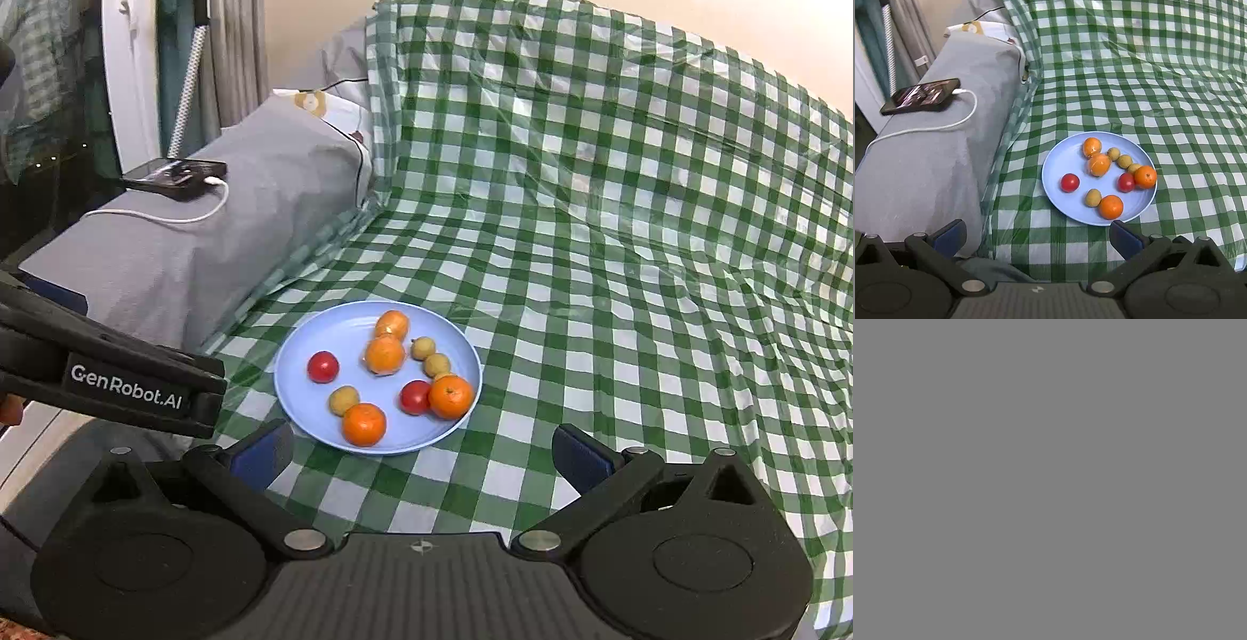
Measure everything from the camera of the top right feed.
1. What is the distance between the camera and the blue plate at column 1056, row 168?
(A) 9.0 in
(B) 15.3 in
B
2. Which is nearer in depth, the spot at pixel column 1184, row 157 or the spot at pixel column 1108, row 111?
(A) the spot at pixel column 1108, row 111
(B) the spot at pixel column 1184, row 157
B
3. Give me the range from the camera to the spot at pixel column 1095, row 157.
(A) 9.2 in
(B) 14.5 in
B
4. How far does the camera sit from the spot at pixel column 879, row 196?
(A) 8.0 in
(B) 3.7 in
A
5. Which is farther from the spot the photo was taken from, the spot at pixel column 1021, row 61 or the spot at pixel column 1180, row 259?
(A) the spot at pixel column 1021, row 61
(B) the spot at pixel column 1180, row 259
A
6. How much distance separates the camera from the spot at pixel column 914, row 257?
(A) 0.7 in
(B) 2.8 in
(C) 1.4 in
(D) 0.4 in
B
